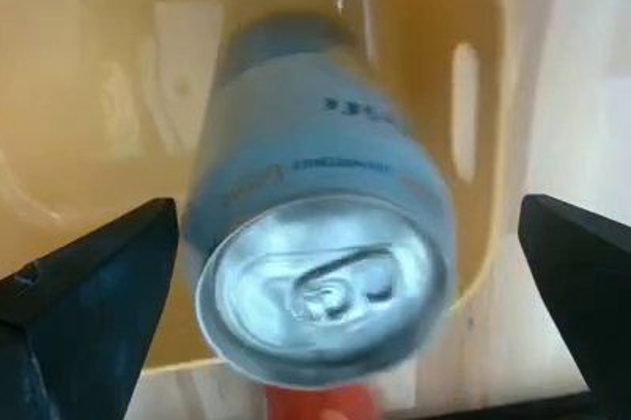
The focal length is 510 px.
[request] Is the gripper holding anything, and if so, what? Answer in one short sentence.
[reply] The gripper is open and isn't holding anything.
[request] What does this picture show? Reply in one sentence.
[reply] A drink can with a pull tab lies in a yellowish-orange container, with the gripper's two dark jaws open on either side.
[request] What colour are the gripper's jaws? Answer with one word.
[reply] Black
[request] I want to know how far the silver can @ (313, 222) is from the camera.
[reply] 9.8 cm
[request] Relative to the gripper, how far over to the left or right is the silver can @ (313, 222)?
[reply] left: 1.1 cm
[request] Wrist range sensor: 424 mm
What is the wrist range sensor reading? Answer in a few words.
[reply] 424 mm
